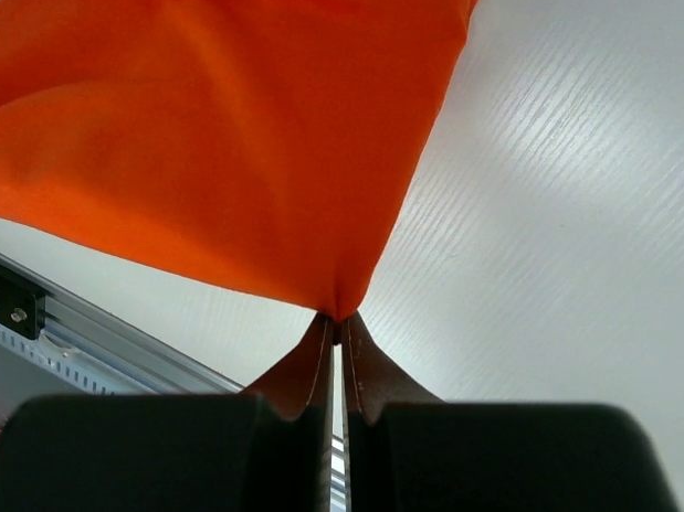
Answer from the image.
Order the surface at (316, 116) and the surface at (105, 381) by distance to the camera: which is closest?
The surface at (316, 116).
Order the surface at (238, 18) and the surface at (556, 434) by distance to the camera: which is closest?
The surface at (556, 434).
Order the surface at (542, 355) and the surface at (224, 420) by distance to the camera: which is closest?
The surface at (224, 420).
please estimate depth for the surface at (109, 306)
~0.382 m.
How far is the surface at (224, 420) from the surface at (109, 306)?
~0.405 m.
The surface at (105, 381) and the surface at (238, 18): distance?
~0.392 m.
